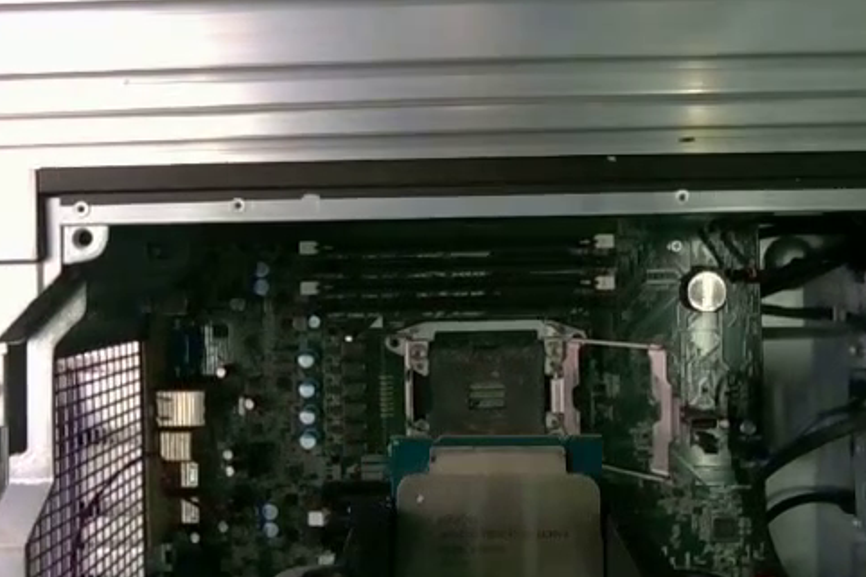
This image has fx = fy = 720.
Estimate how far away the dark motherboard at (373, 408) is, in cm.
35.9
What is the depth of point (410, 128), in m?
0.392
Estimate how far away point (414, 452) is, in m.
0.151
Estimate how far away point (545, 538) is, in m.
0.148
